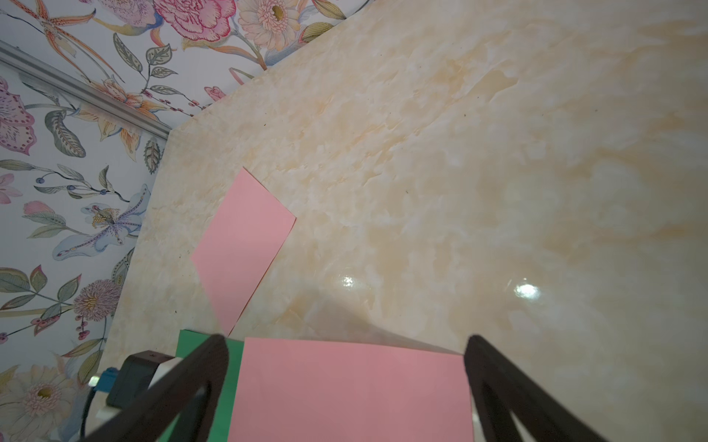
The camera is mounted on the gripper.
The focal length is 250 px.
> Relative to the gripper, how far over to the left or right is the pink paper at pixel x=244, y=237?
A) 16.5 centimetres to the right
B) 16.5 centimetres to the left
B) 16.5 centimetres to the left
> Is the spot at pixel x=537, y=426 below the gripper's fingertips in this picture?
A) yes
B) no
A) yes
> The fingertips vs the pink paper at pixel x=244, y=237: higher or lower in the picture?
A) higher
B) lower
B) lower
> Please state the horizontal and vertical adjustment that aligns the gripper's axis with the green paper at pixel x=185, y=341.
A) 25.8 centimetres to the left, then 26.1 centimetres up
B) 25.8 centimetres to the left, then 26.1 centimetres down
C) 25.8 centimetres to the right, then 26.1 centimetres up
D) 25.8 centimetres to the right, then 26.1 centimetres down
B) 25.8 centimetres to the left, then 26.1 centimetres down
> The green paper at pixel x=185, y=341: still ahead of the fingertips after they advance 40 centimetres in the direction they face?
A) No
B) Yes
A) No
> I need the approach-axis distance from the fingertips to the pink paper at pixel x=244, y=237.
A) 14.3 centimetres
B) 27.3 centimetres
B) 27.3 centimetres
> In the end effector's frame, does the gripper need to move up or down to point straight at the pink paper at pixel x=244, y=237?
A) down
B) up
A) down
